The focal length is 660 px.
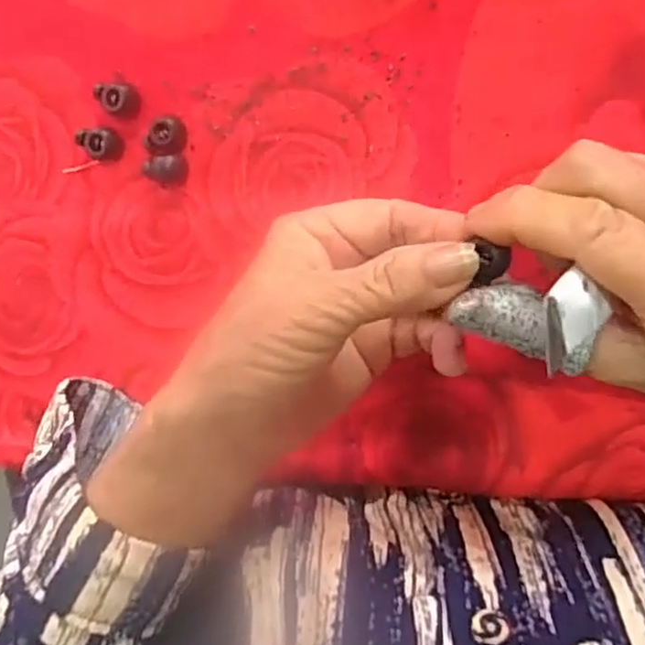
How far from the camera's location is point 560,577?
0.244m

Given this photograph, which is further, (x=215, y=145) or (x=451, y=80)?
(x=215, y=145)

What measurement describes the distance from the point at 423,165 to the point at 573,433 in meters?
0.131

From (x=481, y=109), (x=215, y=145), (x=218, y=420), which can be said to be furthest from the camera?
(x=215, y=145)

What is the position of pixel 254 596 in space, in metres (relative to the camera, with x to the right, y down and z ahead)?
(-0.023, 0.096, 0.269)

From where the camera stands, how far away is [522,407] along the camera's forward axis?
0.288m

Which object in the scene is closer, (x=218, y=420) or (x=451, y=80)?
(x=218, y=420)

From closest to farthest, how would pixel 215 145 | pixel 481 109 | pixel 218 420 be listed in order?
1. pixel 218 420
2. pixel 481 109
3. pixel 215 145

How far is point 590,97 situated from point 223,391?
181mm

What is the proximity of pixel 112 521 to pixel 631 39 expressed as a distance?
0.871ft

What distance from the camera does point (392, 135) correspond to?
0.278 meters

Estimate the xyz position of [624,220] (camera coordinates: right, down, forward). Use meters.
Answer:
(0.086, -0.029, 0.178)

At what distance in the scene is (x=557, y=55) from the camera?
0.247 meters

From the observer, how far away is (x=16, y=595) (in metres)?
0.272

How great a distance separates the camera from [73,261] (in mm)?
325

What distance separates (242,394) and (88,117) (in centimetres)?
16.5

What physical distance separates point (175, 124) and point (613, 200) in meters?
0.194

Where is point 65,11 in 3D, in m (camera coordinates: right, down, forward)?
(-0.117, -0.143, 0.293)

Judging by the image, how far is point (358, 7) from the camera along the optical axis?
0.267 m

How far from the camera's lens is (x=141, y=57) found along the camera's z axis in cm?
29.2

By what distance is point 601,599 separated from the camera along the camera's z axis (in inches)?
9.08

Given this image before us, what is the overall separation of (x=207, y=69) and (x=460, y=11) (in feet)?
0.378
